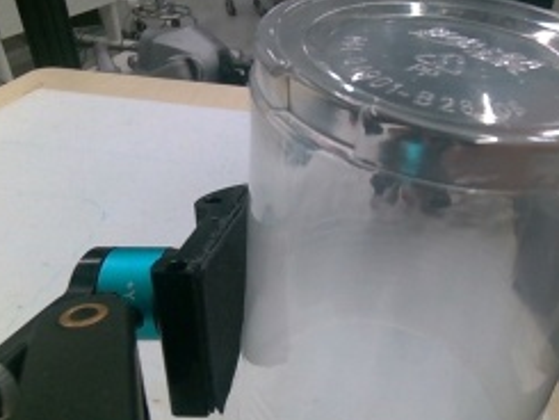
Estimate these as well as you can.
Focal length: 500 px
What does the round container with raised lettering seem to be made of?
Clear plastic

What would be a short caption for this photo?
Black gripper finger beside a clear container

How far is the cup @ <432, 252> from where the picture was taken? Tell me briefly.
The cup @ <432, 252> sits about 6.5 cm away.

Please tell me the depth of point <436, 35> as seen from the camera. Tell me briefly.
About 8.5 cm.

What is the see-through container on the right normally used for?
It is normally used for holding or storing things such as food or drink.

